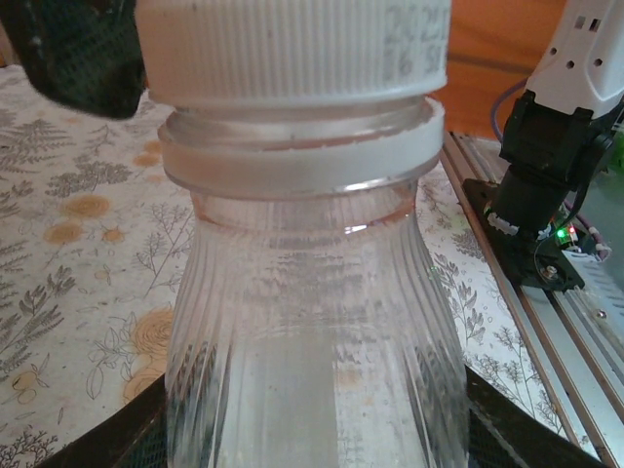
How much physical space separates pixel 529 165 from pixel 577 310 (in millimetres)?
138

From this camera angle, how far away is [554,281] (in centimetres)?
34.9

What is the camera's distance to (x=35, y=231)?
308mm

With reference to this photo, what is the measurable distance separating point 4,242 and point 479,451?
1.161ft

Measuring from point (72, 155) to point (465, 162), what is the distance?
52.4cm

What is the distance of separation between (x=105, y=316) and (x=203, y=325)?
0.220 metres

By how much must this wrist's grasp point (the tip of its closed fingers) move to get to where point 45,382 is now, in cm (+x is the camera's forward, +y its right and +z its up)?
(11.5, -15.1, -5.1)

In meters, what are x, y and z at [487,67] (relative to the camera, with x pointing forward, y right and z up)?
(0.623, 0.288, 0.273)

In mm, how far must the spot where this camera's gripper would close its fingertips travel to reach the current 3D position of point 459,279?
283

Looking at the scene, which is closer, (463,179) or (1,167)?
(1,167)

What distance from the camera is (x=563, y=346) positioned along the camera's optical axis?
11.54 inches

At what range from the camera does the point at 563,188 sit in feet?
1.177

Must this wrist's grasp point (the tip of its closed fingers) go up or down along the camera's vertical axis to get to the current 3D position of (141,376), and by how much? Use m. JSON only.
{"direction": "down", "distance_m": 0.052}

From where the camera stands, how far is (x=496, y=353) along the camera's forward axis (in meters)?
0.281

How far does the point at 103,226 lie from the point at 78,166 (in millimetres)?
119

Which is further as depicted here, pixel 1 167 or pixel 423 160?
pixel 1 167

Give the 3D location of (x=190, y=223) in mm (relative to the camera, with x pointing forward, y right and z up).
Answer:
(350, -112, 9)

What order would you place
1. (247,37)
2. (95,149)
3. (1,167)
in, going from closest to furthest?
(247,37)
(1,167)
(95,149)

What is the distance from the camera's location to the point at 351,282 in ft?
0.225

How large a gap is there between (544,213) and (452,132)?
34.8cm

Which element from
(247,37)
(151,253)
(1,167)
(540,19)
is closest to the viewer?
(247,37)

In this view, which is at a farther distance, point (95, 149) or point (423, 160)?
point (95, 149)

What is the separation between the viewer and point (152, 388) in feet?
0.232

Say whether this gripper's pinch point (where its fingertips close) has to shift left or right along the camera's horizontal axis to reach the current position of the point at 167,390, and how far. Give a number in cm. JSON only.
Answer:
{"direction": "left", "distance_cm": 2.8}

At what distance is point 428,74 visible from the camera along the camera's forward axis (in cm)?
6.3

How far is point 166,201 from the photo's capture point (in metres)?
0.373

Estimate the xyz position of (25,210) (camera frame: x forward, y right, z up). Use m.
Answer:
(0.328, -0.250, 0.020)
